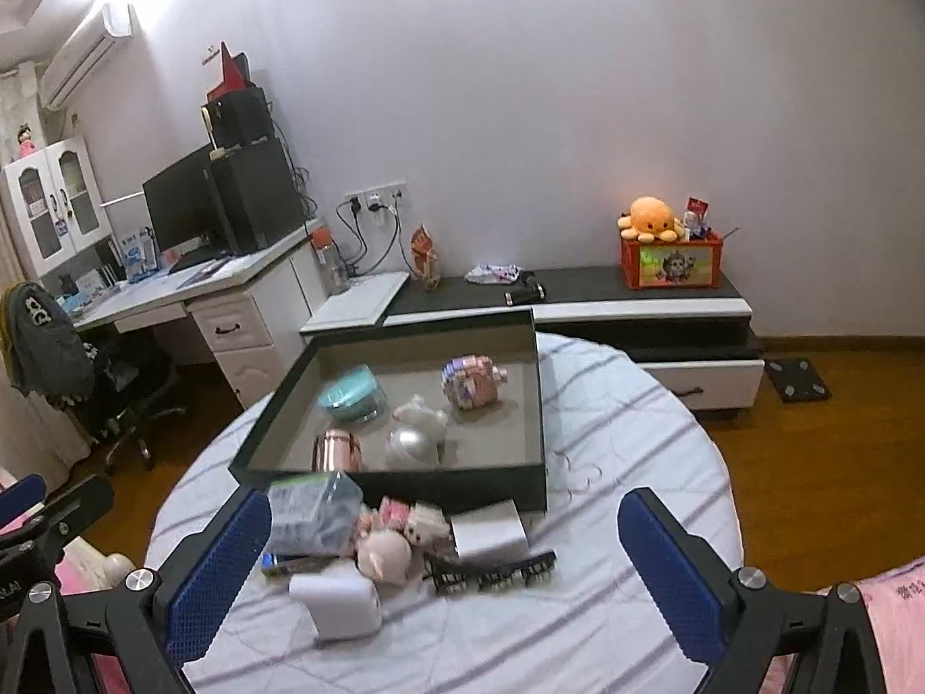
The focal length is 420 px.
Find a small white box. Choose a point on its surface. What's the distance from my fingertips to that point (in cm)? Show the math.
Where the fingertips would meet: at (444, 488), depth ≈ 12.9 cm
Small white box: at (488, 537), depth ≈ 27.6 cm
Forward = object depth − fingertip depth = 27.6 − 12.9 = 14.7 cm
Right of the fingertips ≈ 3.2 cm
Down from the fingertips ≈ 7.8 cm
Total distance = √(forward² + right² + down²) = √(14.7² + 3.2² + 7.8²) = 16.9 cm
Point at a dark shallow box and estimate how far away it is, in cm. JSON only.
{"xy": [488, 442], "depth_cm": 37.9}
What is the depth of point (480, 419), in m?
0.408
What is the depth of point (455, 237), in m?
1.460
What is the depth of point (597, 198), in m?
1.254
